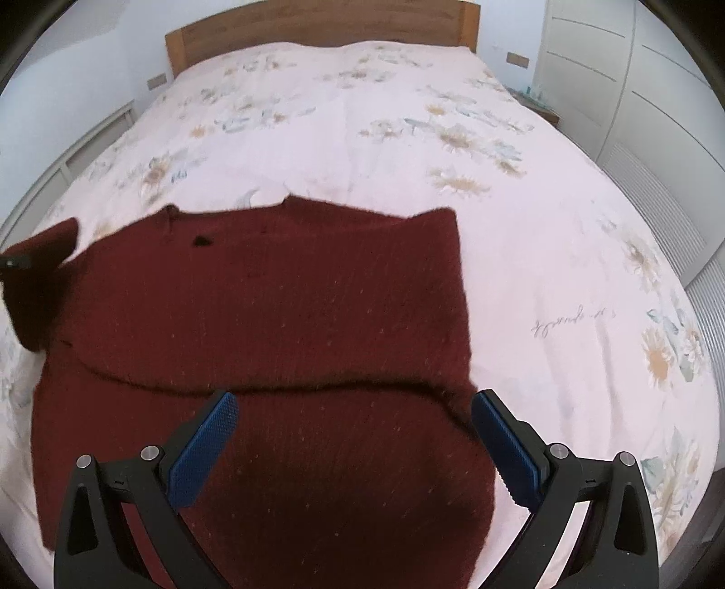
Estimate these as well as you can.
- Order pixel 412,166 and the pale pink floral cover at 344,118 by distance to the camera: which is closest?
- pixel 412,166
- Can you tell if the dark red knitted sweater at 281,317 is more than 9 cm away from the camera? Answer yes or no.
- yes
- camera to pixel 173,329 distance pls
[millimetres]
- approximately 212 mm
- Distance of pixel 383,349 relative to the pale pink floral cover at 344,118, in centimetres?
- approximately 48.9 cm
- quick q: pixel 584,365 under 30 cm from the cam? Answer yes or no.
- yes
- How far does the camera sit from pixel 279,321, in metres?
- approximately 0.215 m
